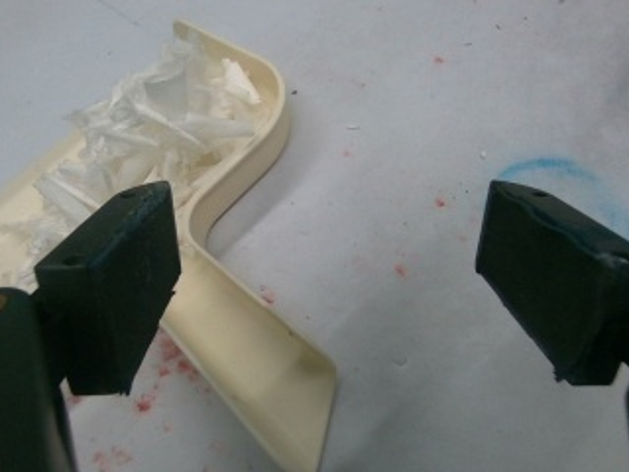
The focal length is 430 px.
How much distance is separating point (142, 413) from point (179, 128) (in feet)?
0.309

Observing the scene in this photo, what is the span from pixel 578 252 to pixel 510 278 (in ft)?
0.068

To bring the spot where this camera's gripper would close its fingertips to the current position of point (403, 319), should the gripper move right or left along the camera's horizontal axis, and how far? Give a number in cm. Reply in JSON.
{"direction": "right", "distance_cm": 2.5}

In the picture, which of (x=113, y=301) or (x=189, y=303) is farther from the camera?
(x=189, y=303)

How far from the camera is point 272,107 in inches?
6.77

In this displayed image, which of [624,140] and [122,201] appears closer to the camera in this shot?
[122,201]

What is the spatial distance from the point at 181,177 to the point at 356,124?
0.073 metres

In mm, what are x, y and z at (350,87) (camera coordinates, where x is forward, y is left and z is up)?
(184, -16, 64)

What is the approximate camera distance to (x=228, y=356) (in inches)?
5.42

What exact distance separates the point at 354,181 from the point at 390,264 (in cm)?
3.6

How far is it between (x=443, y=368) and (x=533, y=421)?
0.026 m

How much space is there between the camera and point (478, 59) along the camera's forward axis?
0.584ft

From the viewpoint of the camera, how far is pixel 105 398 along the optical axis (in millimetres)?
138

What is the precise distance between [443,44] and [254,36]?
0.304ft

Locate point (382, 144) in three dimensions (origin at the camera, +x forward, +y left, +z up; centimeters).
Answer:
(16.7, -2.6, 3.6)

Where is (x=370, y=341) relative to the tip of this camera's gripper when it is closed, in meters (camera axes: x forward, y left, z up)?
(0.024, -0.014, -0.037)

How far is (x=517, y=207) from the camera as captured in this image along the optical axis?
0.089 meters

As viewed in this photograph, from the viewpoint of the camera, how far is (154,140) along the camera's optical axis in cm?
14.5

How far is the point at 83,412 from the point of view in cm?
13.7

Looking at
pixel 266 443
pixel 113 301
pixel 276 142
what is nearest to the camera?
pixel 113 301

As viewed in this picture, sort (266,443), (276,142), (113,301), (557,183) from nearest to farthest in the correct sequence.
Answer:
(113,301) → (266,443) → (557,183) → (276,142)

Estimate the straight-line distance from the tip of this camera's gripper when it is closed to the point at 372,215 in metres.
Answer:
0.049

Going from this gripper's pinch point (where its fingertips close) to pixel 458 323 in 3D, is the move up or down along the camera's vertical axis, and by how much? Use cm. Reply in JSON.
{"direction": "down", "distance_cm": 3.1}

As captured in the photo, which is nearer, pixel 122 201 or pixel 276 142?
pixel 122 201

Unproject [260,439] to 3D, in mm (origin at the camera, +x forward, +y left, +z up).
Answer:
(114, 15, -55)

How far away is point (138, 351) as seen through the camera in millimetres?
86

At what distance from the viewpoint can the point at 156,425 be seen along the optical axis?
131 millimetres
